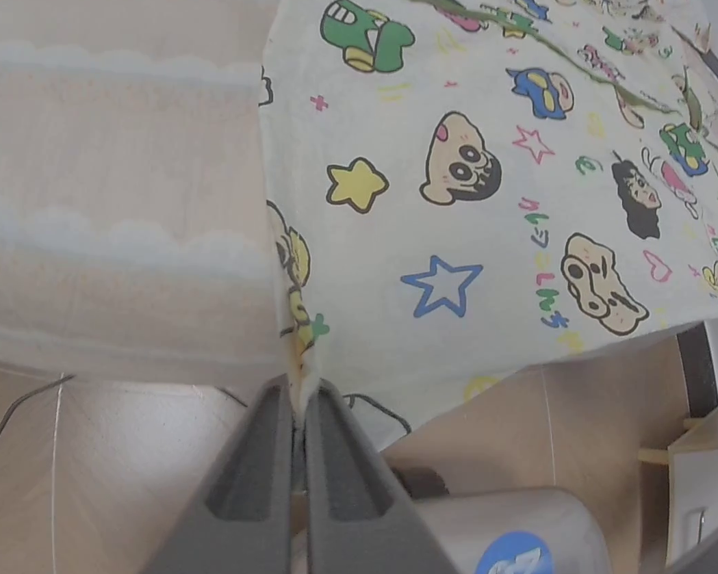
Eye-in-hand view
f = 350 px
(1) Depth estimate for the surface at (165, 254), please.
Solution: 106 mm
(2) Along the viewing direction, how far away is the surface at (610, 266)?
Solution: 145 mm
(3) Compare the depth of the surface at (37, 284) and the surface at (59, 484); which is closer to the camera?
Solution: the surface at (37, 284)
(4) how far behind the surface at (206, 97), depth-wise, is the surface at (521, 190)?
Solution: 27 mm
